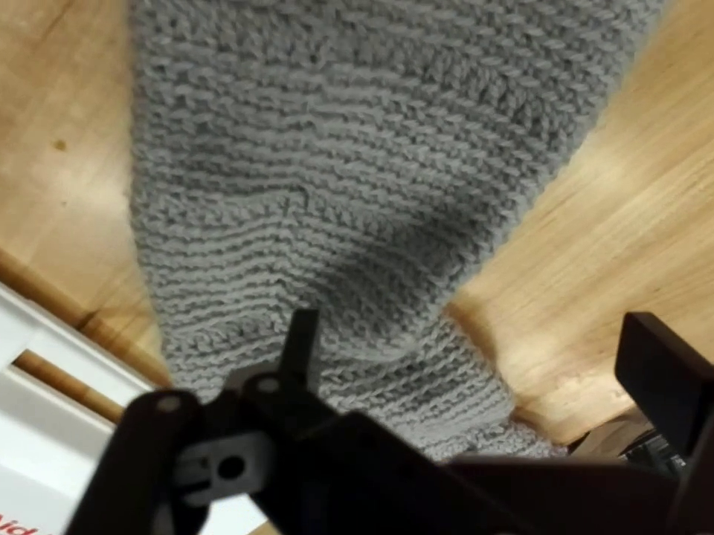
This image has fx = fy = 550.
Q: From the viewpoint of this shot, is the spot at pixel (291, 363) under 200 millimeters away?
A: yes
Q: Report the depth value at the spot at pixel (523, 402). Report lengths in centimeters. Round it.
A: It's about 29 centimeters away.
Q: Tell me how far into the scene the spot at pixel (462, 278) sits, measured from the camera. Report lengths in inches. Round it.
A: It's about 7 inches away.
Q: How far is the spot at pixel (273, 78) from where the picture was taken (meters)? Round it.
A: 0.15 meters or so.
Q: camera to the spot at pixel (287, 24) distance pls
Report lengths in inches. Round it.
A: Close to 6 inches.
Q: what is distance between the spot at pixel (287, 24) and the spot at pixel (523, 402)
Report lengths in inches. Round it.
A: Around 9 inches.
